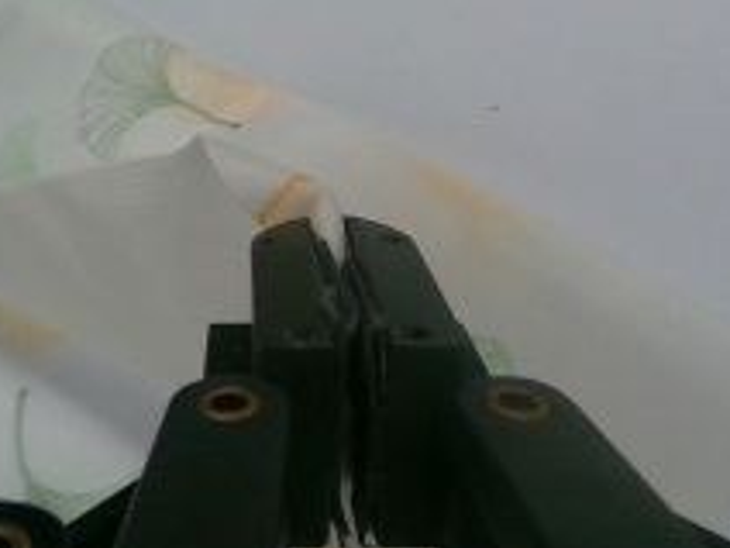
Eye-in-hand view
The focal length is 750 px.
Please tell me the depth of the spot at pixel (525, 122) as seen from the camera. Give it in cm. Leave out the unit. 24.4
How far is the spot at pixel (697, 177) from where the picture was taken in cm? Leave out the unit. 22.7
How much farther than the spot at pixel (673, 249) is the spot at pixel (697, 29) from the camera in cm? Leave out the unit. 4.9
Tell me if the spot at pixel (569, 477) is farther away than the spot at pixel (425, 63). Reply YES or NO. NO
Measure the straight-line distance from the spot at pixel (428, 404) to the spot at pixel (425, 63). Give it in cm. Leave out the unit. 20.2
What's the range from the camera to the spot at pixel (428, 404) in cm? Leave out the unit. 8.2
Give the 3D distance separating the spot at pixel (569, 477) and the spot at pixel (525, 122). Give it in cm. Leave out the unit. 19.2
